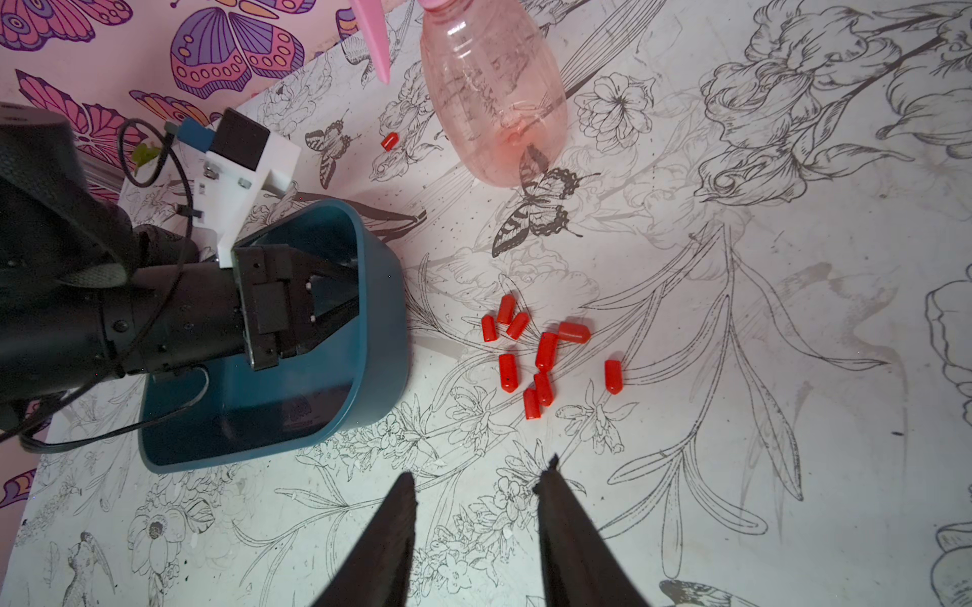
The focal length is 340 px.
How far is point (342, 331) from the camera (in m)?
0.302
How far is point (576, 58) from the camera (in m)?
0.276
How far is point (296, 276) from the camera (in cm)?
21.2
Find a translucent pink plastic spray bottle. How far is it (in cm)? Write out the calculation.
Position in the image: (494, 83)
Edge pixels: (432, 102), (557, 69)
Size in the image = √((557 − 432)² + (102 − 69)²) = 129 px
Actual size ≈ 8.0 cm
Distance = focal length × actual size ÷ size in the image = 340 × 8.0 ÷ 129 = 21.1 cm
